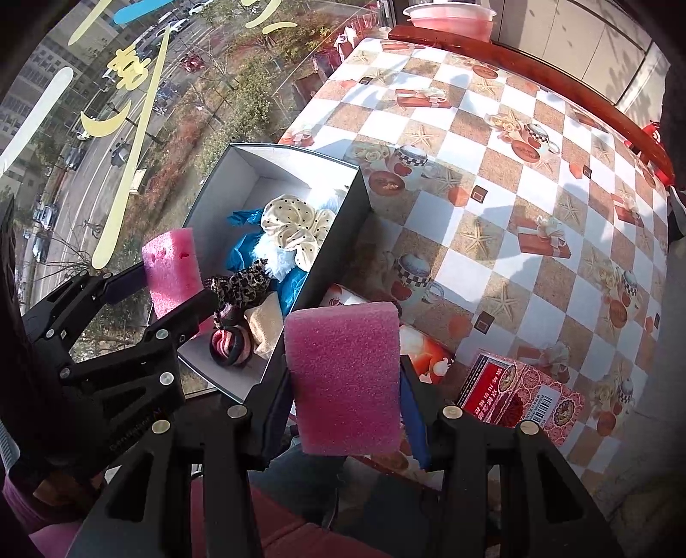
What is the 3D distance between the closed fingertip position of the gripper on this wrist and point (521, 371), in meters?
0.132

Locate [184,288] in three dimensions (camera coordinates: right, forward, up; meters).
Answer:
(-0.099, 0.141, 0.003)

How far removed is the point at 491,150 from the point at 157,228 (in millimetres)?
1706

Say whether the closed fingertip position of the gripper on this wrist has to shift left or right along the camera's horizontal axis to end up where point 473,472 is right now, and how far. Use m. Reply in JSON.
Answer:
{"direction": "right", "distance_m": 0.030}

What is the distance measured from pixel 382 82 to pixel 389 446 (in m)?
0.541

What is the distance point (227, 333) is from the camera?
299 mm

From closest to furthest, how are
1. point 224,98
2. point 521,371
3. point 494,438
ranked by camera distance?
point 494,438, point 521,371, point 224,98

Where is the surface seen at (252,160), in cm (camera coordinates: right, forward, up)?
(-14.1, 34.6, 20.0)

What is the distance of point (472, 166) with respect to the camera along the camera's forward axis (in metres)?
0.327

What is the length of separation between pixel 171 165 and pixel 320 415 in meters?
1.905

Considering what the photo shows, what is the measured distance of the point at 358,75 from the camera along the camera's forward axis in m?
0.389

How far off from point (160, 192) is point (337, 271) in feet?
5.532

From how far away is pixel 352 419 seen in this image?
105mm

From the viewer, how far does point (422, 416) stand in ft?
0.243

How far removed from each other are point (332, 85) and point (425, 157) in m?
0.254

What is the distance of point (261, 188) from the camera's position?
0.393m

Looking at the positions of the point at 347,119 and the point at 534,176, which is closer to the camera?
the point at 534,176

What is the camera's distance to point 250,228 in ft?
1.267

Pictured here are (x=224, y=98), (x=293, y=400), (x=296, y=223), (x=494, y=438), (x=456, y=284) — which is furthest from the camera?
(x=224, y=98)

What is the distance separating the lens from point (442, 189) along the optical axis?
0.333 metres

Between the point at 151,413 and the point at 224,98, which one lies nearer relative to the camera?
the point at 151,413

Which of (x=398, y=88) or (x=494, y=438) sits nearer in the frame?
(x=494, y=438)

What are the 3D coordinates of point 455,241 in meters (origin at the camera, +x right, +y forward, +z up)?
(0.143, 0.322, 0.069)

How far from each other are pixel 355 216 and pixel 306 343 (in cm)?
23.3

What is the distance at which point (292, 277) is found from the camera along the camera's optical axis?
1.012ft

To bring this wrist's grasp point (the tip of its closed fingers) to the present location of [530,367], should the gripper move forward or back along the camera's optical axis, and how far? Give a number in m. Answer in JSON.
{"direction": "forward", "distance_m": 0.024}

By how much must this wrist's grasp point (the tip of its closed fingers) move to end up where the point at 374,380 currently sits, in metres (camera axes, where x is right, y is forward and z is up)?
(0.010, -0.026, 0.001)
